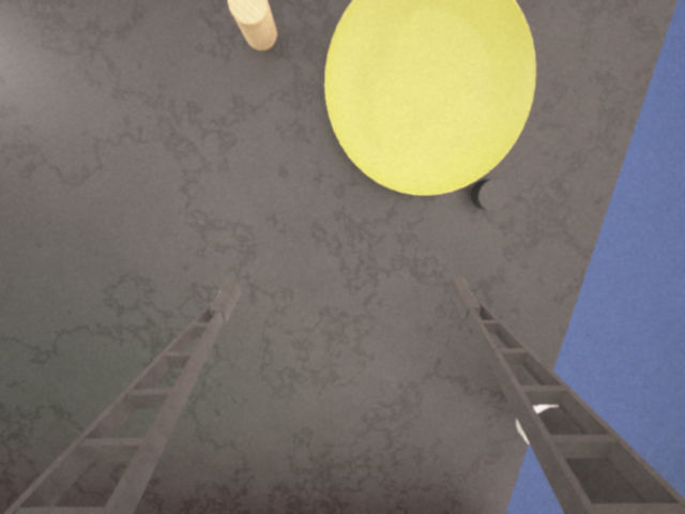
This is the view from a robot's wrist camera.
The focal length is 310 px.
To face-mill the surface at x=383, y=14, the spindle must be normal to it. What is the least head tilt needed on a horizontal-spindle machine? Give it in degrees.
62
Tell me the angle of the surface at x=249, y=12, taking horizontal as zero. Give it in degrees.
0
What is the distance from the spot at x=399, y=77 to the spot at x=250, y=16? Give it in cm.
16.9
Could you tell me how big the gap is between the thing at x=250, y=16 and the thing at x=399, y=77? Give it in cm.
6.2
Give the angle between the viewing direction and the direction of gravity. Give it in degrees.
14
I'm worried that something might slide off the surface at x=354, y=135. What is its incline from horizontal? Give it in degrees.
30
